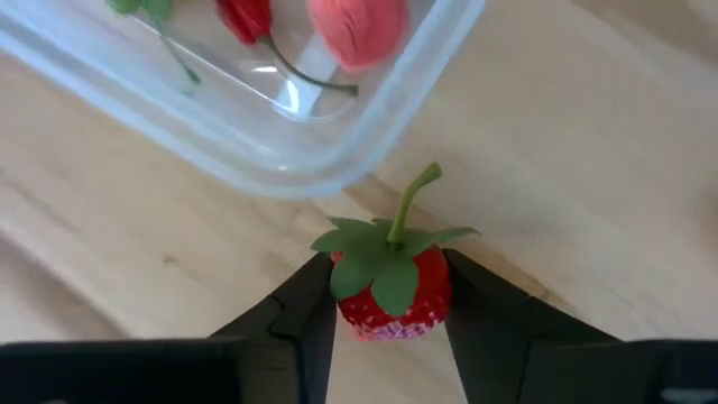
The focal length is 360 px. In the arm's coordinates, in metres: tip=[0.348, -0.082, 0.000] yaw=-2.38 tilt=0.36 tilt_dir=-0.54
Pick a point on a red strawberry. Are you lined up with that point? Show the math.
Red strawberry: at (395, 294)
Where the gripper would land: (395, 269)
Gap right in the image ≈ 0.000 m
Gap up in the image ≈ -0.001 m
Image right, in the arm's axes = (cos(yaw), sin(yaw)) = (cos(-2.38), sin(-2.38)) = (-0.724, -0.690)
Image up, in the arm's axes = (-sin(yaw), cos(yaw)) = (0.690, -0.724)
Move = gap right × image right + gap up × image up = 0.000 × (-0.724, -0.690) + (-0.001) × (0.690, -0.724) = (-0.001, 0.001) m
Target = tip + move = (0.348, -0.082) + (-0.001, 0.001) = (0.347, -0.081) m
Length of the move = √((-0.001)² + 0.001²) = 0.001 m
Lined up (within 0.02 m)? 0.001 < 0.02, so yes
